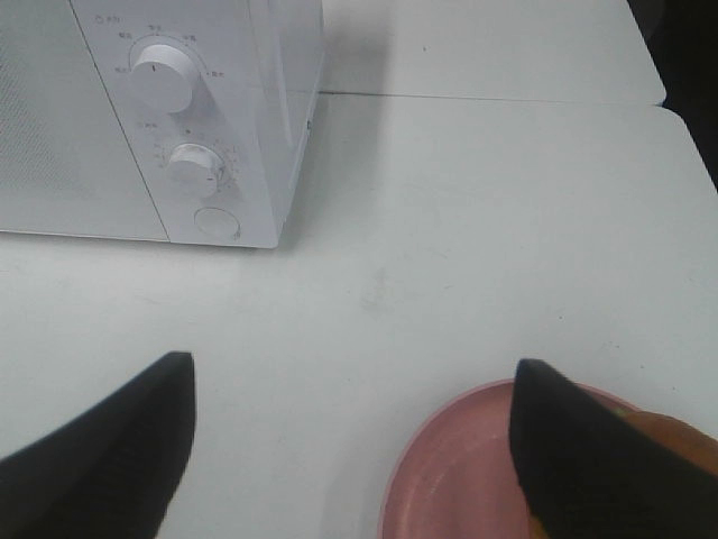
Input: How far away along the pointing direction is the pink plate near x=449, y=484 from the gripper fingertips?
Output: 17.1 centimeters
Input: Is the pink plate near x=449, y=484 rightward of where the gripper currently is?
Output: yep
